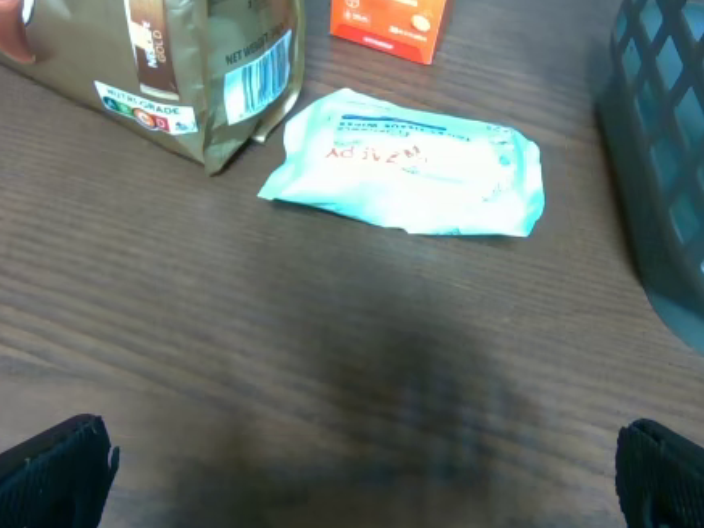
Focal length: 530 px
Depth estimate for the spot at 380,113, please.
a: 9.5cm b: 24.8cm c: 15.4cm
b: 24.8cm

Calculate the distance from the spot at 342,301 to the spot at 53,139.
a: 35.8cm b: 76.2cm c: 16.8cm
c: 16.8cm

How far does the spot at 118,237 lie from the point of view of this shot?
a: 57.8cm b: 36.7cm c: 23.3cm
c: 23.3cm

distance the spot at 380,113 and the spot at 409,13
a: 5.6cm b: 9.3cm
b: 9.3cm

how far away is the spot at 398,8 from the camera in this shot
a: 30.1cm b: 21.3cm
a: 30.1cm

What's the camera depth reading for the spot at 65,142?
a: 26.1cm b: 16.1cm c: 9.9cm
a: 26.1cm

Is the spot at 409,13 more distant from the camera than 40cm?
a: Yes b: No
b: No

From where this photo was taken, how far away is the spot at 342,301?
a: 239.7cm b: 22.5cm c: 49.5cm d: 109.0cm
b: 22.5cm

